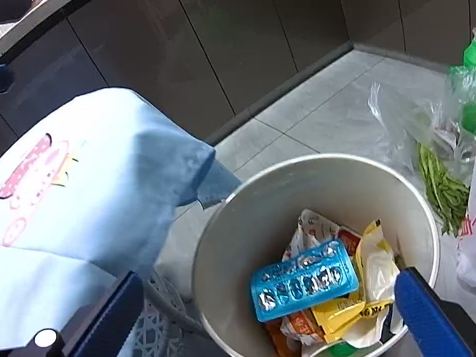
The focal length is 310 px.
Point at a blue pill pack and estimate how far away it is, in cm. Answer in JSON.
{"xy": [321, 274], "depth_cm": 27.6}
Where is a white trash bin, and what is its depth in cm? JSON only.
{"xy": [248, 233], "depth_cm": 31.5}
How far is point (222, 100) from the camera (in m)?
1.141
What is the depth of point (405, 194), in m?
0.241
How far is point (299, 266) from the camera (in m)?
0.295
